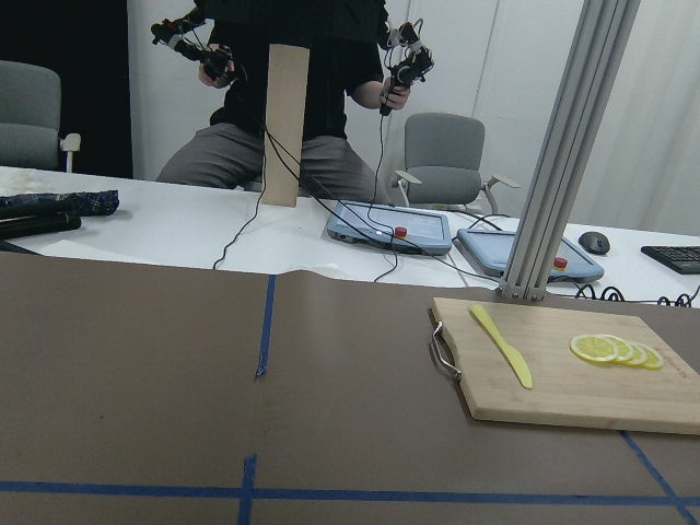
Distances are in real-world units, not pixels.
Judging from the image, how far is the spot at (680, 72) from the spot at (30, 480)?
294.0 cm
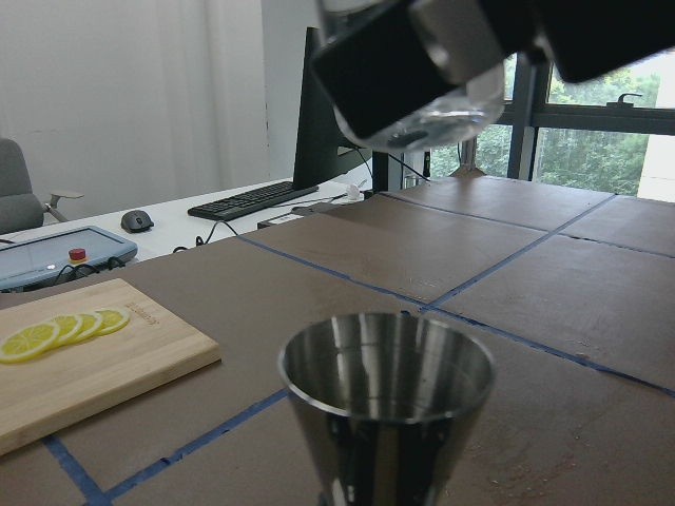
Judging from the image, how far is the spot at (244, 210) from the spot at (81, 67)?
159.1 cm
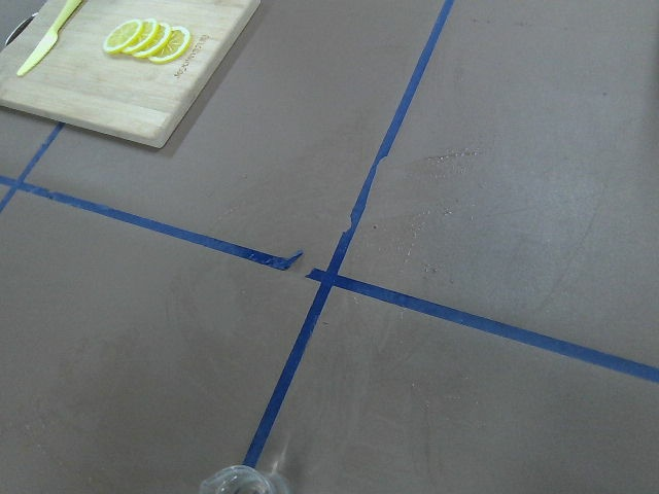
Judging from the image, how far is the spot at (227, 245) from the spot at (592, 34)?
41.1 cm
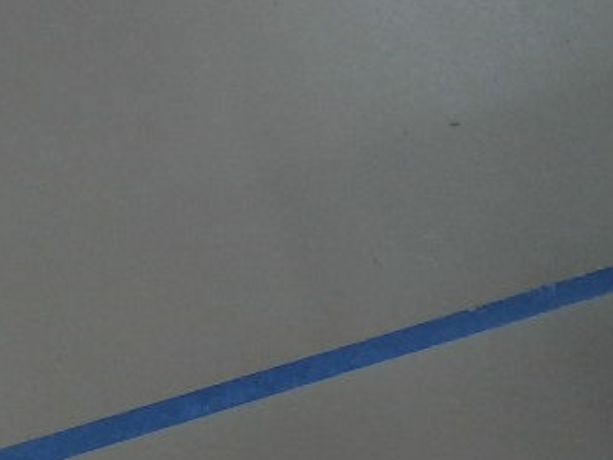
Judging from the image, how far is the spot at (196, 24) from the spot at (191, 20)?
0.3 cm
